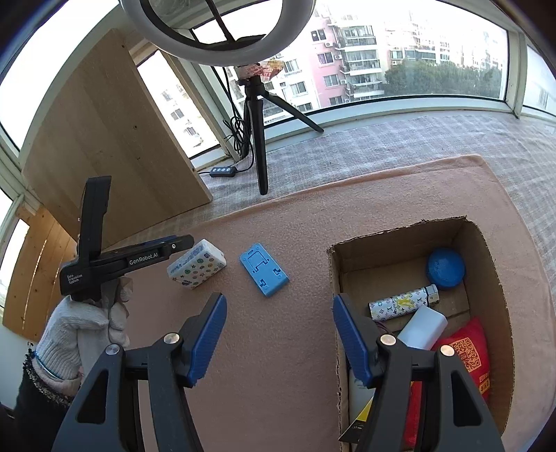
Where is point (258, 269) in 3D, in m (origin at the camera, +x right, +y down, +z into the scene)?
(-0.027, 0.038, 0.282)

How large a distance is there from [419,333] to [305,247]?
17.7cm

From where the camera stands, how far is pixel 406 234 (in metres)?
0.19

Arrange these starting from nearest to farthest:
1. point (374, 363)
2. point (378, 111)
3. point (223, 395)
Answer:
1. point (374, 363)
2. point (223, 395)
3. point (378, 111)

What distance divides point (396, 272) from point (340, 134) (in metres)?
0.30

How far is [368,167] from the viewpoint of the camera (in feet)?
1.04

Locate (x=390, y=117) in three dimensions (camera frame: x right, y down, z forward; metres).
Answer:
(0.248, -0.275, 0.371)

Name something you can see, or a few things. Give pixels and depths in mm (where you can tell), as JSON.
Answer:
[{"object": "blue disc", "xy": [446, 268], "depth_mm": 182}, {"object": "cardboard box", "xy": [493, 278]}, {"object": "patterned lighter", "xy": [403, 303], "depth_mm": 188}, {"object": "blue phone stand", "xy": [263, 269], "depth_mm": 279}]

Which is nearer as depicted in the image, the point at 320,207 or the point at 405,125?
the point at 320,207

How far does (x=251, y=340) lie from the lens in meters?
0.24

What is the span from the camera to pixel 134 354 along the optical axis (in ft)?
0.21

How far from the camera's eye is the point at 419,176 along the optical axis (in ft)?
0.90

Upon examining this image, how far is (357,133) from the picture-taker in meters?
0.37

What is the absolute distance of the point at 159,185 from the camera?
0.36 metres

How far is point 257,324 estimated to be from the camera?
9.86 inches

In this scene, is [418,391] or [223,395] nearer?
[418,391]

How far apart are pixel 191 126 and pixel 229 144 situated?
116mm

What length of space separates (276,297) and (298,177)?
20.6cm
